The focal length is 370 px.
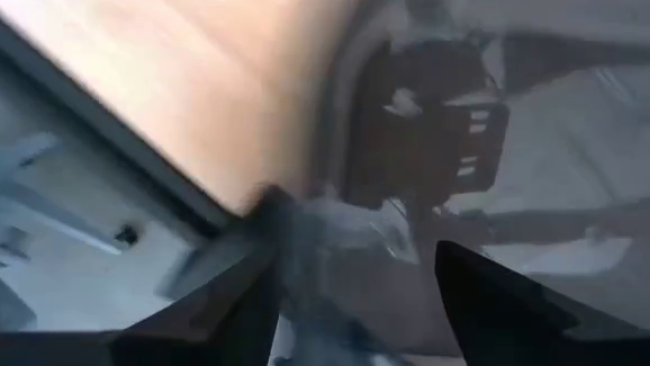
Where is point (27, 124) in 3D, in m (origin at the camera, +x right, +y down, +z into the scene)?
(-0.090, -0.018, 0.111)

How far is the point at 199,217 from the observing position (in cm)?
12.2

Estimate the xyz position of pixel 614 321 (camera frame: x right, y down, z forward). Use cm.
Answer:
(5.0, 2.4, 6.1)

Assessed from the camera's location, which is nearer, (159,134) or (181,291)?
(159,134)

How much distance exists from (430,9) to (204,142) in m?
0.076

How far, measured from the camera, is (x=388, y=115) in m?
0.111

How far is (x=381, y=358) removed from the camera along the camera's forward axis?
14.4cm

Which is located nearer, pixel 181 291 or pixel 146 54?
pixel 146 54

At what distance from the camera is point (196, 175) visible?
116mm

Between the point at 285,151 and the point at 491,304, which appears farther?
the point at 285,151

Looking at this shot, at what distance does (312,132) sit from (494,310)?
68 mm

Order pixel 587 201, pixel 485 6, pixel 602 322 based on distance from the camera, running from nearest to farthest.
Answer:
1. pixel 602 322
2. pixel 485 6
3. pixel 587 201

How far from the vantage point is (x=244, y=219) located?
0.122 m

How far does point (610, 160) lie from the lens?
0.116 metres

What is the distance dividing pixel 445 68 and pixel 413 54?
1.1cm

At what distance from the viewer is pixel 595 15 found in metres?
0.100

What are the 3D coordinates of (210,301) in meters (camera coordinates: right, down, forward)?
(-0.021, 0.022, 0.066)

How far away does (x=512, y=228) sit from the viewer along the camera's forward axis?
12.4 cm

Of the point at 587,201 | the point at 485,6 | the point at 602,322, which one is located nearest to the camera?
the point at 602,322

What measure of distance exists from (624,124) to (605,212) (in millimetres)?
30

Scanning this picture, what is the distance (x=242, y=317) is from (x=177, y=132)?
6.6 centimetres

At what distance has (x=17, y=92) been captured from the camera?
4.22 inches

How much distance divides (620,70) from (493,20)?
0.042m
